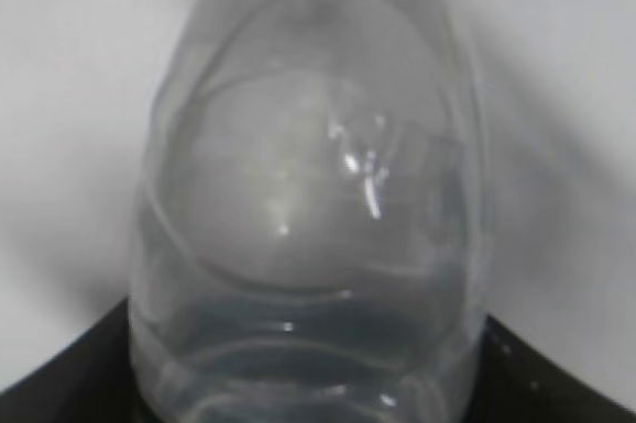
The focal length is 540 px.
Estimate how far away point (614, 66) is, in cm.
11.2
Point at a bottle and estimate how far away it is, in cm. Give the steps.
Position in the image: (351, 286)
Endpoints: (141, 204), (484, 204)
Apparent size = 484 − 141 = 343 px
True size ≈ 7.8 cm
Distance from the camera = focal length × true size / apparent size = 540 × 7.8 / 343 = 12.3 cm
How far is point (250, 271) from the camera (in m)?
0.13
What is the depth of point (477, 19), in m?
0.11
